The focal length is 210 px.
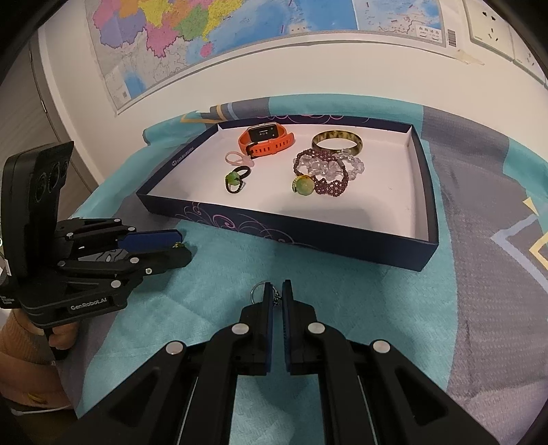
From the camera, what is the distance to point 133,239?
15.2 cm

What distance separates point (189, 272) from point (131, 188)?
264mm

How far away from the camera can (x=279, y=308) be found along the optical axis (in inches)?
5.01

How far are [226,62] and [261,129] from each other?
0.196 m

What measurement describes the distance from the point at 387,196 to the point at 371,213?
0.028 meters

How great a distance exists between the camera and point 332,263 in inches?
5.46

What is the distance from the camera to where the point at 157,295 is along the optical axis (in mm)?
151

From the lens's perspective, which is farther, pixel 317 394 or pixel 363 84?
pixel 363 84

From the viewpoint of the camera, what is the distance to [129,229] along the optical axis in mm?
158

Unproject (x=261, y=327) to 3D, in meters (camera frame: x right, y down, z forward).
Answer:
(-0.006, 0.038, 0.081)

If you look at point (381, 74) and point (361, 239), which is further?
point (381, 74)

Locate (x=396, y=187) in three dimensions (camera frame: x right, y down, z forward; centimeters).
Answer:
(11.3, -4.7, 17.0)

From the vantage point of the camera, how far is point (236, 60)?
0.914ft

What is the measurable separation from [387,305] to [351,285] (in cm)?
2.7

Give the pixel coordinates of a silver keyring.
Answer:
(258, 291)

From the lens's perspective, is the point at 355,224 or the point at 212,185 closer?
the point at 355,224

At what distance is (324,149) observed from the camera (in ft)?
0.690

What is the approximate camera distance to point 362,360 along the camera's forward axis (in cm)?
6.3
